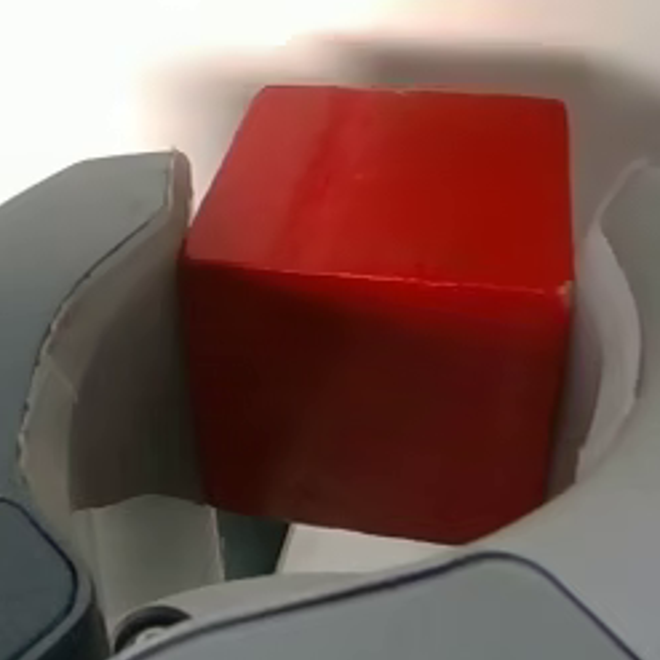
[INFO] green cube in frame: 0.
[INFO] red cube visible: 1.
